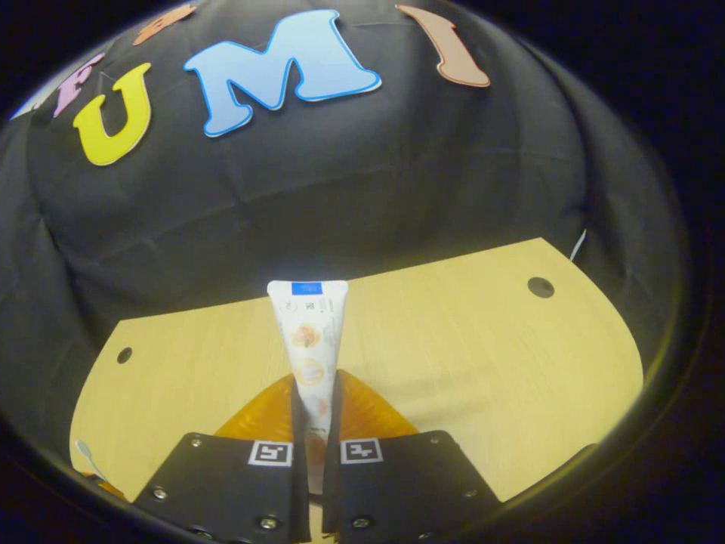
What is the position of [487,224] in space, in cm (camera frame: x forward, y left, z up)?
(47.2, -26.8, 11.8)

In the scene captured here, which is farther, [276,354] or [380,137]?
[380,137]

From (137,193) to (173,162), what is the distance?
5.13 inches

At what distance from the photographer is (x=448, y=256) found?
503 mm

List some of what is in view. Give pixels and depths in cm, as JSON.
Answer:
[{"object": "tube", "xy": [310, 339], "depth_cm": 11.9}]

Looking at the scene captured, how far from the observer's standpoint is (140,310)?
513 millimetres

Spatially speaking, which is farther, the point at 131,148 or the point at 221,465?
the point at 131,148

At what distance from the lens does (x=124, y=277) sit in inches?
17.59

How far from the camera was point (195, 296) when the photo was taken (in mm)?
502

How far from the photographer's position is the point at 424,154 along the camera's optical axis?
1.255 feet

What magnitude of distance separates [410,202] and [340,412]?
1.340 ft

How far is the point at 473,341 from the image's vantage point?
287 millimetres

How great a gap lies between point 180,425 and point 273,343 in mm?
194

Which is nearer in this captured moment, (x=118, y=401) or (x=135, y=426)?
(x=135, y=426)

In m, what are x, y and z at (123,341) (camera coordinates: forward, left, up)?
(0.327, 0.508, -0.159)

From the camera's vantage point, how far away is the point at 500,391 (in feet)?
0.712

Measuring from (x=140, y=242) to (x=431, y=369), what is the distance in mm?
648

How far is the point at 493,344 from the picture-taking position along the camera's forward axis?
277mm
